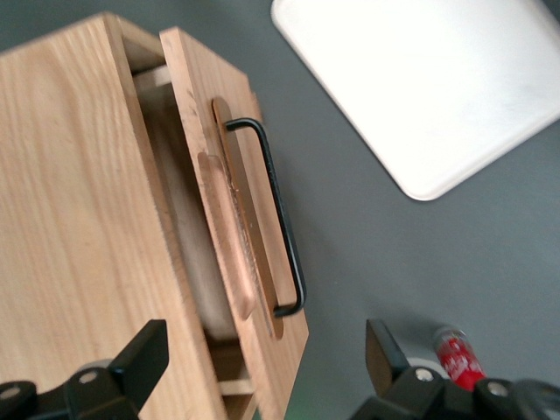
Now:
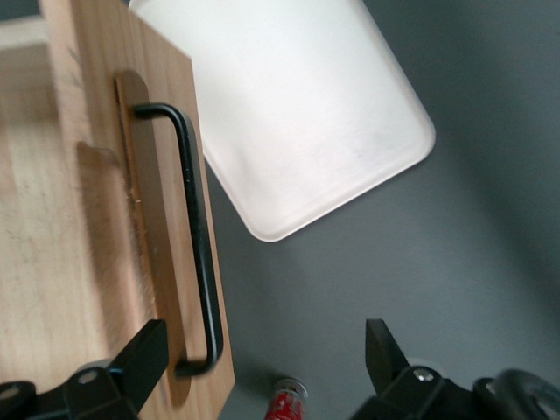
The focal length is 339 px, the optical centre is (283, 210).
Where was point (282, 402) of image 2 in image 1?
[455, 344]
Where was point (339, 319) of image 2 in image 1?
[497, 266]
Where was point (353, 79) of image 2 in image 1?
[499, 36]
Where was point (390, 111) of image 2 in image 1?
[540, 61]
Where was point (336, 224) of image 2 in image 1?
[489, 176]
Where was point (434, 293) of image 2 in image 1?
out of view
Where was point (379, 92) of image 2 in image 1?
[527, 44]
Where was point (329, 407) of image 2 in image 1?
[492, 349]
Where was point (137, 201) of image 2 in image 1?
moved
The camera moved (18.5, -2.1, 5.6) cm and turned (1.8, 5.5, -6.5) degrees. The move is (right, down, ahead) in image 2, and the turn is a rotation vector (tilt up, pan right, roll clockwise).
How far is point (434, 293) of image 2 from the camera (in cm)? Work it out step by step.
Same point in image 1: out of view, so can't triangulate
Estimated depth ≈ 45.5 cm
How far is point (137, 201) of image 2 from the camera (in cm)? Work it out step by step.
Same point in image 1: it moved, so can't triangulate
Estimated depth ≈ 16.3 cm
